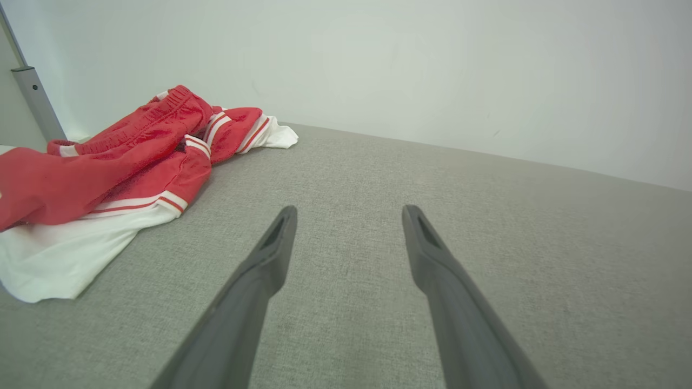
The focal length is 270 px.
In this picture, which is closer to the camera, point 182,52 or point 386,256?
point 386,256

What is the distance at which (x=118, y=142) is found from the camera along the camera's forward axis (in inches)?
10.99

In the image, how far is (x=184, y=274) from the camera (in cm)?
20.7

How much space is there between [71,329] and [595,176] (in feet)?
2.255

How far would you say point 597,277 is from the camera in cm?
23.2

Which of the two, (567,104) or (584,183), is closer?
(584,183)

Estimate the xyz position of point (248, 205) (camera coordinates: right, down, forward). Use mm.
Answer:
(-101, -1, 272)

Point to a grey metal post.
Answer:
(33, 92)

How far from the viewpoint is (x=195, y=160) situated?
0.275 m

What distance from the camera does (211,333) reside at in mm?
61

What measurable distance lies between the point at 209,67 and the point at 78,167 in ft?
1.706

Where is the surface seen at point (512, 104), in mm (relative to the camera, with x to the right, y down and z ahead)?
(371, -228, 575)

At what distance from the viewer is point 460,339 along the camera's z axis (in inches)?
2.43

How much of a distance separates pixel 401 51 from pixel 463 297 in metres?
0.609

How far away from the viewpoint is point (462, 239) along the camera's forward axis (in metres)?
0.255

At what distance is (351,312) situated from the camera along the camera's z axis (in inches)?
7.65

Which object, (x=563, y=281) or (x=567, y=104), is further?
(x=567, y=104)

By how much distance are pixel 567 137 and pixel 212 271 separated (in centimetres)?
76.0
